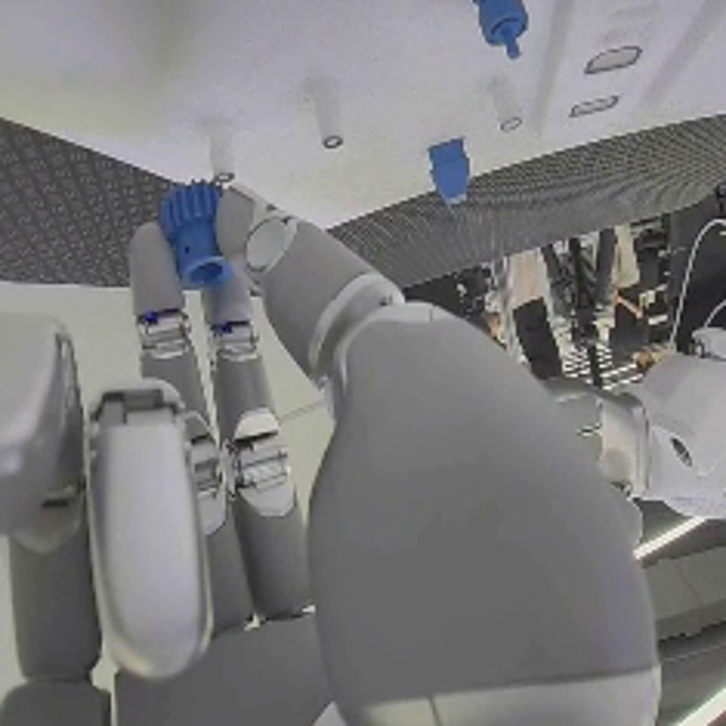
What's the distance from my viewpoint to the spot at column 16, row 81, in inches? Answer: That's 3.1in.
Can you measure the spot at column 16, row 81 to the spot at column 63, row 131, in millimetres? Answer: 28mm or so.
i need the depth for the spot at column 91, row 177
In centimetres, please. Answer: The depth is 14.7cm.
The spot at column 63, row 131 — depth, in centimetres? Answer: 10.6cm from the camera.
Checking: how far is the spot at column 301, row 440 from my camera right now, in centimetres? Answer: It's 116.8cm away.
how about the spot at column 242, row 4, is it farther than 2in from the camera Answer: yes
